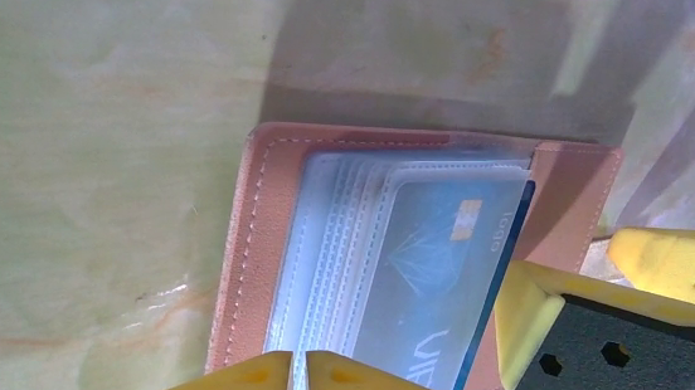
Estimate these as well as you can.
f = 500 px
1. Would you say the card holder seen at x=237, y=253 is left or right of the gripper?
Left, no doubt.
2. How far ahead of the fingertips is the card holder seen at x=237, y=253, measured along the gripper's pointing direction?
Around 18 mm to go.
